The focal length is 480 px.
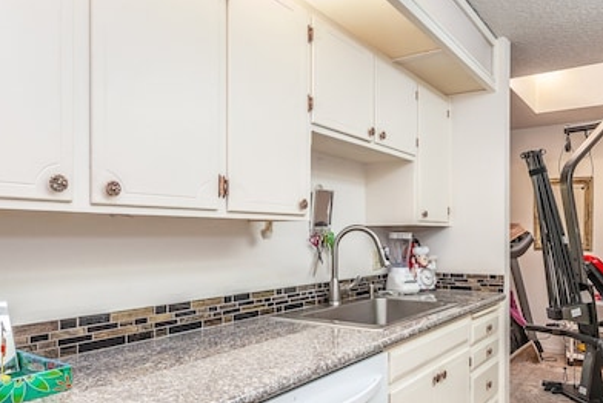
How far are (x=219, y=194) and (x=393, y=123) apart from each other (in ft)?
3.82

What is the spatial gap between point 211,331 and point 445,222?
5.37ft

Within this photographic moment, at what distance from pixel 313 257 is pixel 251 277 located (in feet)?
1.39

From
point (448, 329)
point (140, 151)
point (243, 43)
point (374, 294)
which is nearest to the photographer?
point (140, 151)

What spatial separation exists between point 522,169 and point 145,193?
4.62 m

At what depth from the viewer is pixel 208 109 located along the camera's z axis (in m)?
1.44

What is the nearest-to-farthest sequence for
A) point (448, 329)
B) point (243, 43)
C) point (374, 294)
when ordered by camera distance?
point (243, 43)
point (448, 329)
point (374, 294)

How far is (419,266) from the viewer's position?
2662 millimetres

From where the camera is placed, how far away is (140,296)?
1.56 metres

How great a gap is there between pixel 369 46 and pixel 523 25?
1.08 meters

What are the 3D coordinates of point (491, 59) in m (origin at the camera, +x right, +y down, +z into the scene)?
(1.10, -0.81, 2.77)

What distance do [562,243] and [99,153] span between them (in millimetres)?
2669

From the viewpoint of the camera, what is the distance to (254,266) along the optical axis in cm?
198

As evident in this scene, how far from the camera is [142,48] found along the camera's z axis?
4.20 ft

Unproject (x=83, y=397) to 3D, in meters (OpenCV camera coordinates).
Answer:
(-0.44, 0.40, 0.98)

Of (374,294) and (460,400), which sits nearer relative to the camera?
(460,400)

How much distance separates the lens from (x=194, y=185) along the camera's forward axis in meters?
1.38

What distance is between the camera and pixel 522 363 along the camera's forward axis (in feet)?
13.6

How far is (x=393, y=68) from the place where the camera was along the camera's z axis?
7.71 ft

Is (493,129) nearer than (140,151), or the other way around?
(140,151)

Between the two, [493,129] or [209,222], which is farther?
[493,129]

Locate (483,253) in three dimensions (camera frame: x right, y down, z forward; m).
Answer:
(1.07, 0.30, 2.70)

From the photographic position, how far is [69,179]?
3.70 feet
